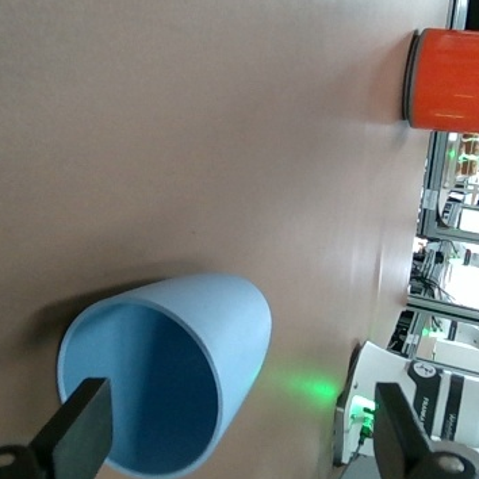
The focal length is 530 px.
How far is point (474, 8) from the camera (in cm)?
197.3
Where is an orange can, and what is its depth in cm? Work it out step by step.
Position in the image: (468, 79)
Opposite edges: (465, 131), (474, 31)
Apparent size = √((474 - 465)² + (131 - 31)²) = 100 px
Real size ≈ 17.3 cm
Depth = focal length · real size / apparent size = 530 · 17.3 / 100 = 91.7 cm
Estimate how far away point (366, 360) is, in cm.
92.1
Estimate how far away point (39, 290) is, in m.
0.209
